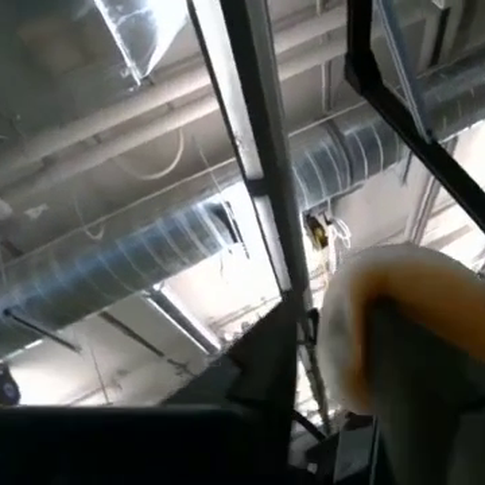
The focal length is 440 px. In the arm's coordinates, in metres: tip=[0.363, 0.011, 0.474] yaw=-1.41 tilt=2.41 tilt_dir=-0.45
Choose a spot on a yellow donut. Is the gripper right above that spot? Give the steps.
Yellow donut: at (445, 317)
Spot straight below the gripper: (339, 322)
Offset right in the image ~ 0.022 m
Offset up in the image ~ -0.004 m
Image right, in the arm's axes = (cos(yaw), sin(yaw)) = (cos(-1.41), sin(-1.41)) = (0.160, -0.987)
Image up, in the arm's axes = (-sin(yaw), cos(yaw)) = (0.987, 0.160)
Move = offset right * image right + offset up * image up = 0.022 * (0.160, -0.987) + (-0.004) * (0.987, 0.160) = (0.000, -0.022) m
New position = tip + move = (0.363, 0.011) + (0.000, -0.022) = (0.363, -0.011) m
Distance to move = sqrt(0.000**2 + (-0.022)**2) = 0.022 m
Lined up (within 0.02 m)? 0.022 >= 0.02, so no
